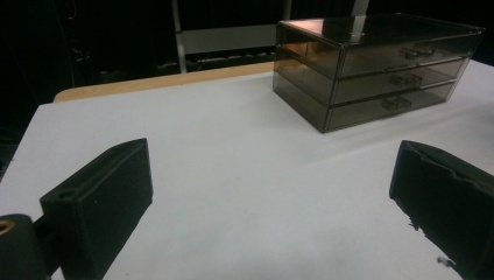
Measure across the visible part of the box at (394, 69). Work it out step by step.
True span ≈ 26.6 cm
Edges: (273, 78), (465, 65)
Span in pixels = √((465 − 273)² + (78 − 65)²) = 192 px
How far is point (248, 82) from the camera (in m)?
0.429
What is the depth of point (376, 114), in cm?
32.9
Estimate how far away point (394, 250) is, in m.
0.189
